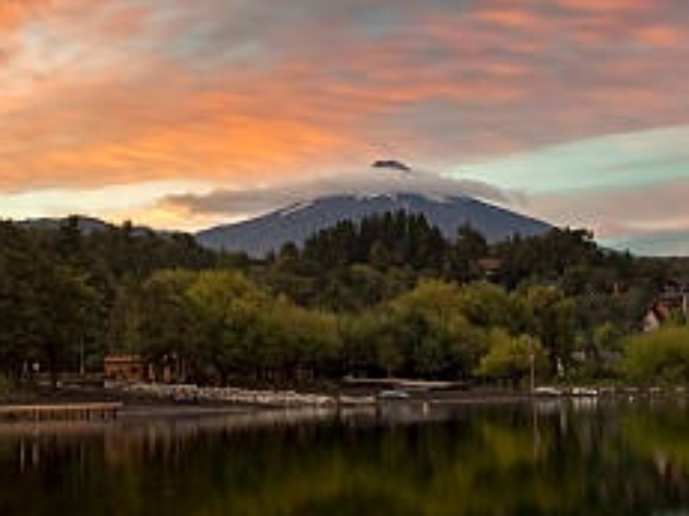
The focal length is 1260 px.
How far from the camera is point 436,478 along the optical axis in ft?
170

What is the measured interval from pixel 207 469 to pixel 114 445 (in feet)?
51.2

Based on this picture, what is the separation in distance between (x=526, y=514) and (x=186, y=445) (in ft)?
107

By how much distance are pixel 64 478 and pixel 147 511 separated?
1090cm

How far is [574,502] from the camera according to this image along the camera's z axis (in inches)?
1739

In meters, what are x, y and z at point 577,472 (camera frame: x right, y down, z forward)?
(9.75, 9.01, 54.80)

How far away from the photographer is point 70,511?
4072 centimetres

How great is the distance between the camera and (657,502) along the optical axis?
44.1 metres

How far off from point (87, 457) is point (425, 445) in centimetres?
1918

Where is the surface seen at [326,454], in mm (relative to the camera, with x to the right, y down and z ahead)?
(-959, 9717, 63573)

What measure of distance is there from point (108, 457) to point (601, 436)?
105 ft

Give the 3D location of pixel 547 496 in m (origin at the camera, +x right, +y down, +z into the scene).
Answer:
(7.09, 8.37, 45.78)

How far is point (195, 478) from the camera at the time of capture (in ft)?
170

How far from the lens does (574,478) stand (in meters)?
52.3

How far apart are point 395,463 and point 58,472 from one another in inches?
599

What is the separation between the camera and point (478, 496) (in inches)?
1792

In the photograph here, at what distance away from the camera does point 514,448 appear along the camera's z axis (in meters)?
68.6

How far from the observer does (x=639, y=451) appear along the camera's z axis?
65812mm
